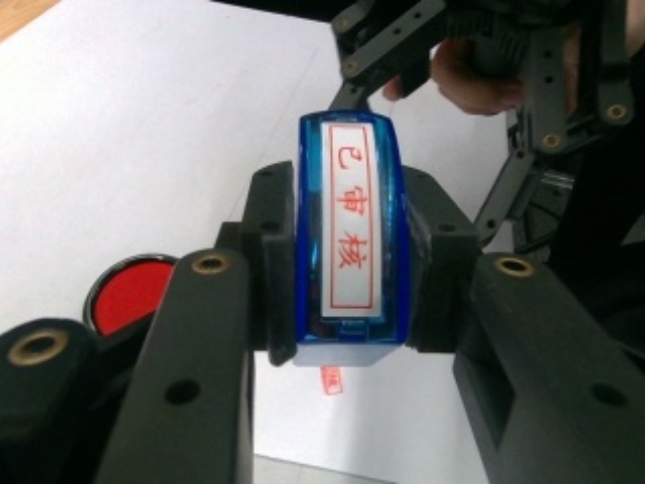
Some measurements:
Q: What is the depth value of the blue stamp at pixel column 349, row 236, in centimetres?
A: 10
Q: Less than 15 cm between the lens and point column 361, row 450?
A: No
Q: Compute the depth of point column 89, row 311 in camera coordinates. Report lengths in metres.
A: 0.24
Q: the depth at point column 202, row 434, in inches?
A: 2
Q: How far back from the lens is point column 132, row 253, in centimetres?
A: 28
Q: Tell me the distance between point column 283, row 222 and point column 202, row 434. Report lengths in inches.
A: 2
